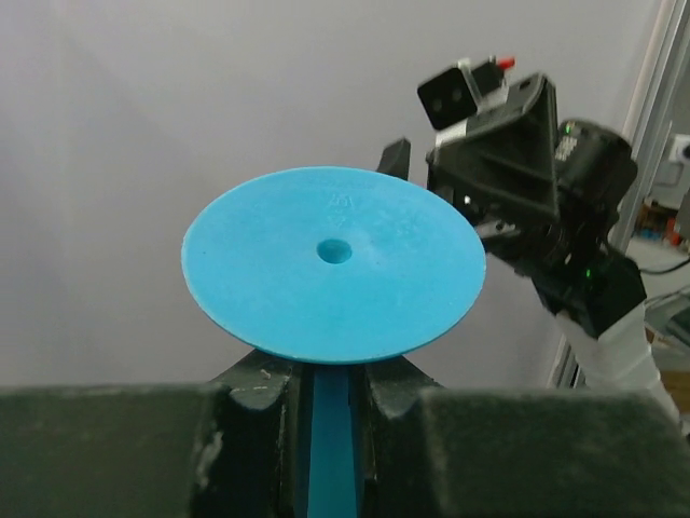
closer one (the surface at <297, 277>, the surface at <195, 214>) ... The surface at <297, 277>.
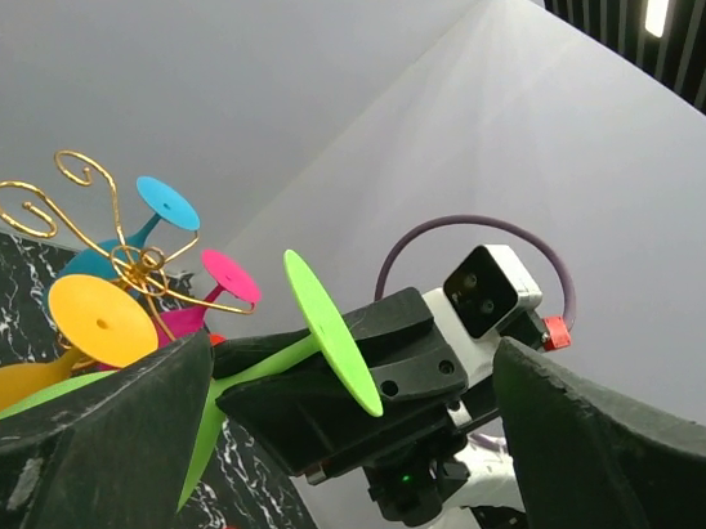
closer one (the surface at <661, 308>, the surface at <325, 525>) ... The surface at <661, 308>.
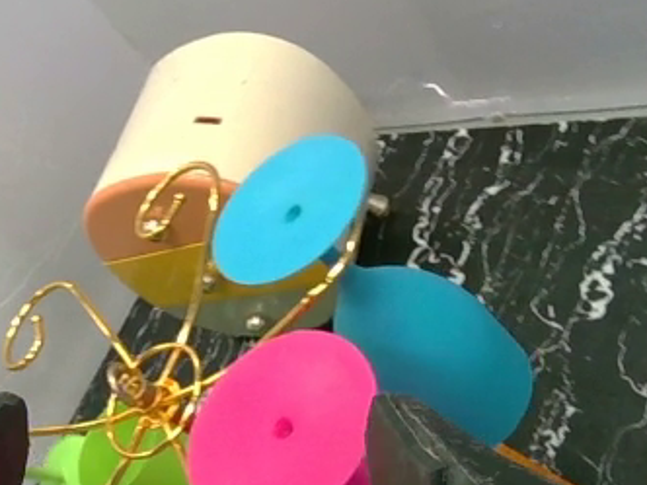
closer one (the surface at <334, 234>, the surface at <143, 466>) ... The surface at <334, 234>.
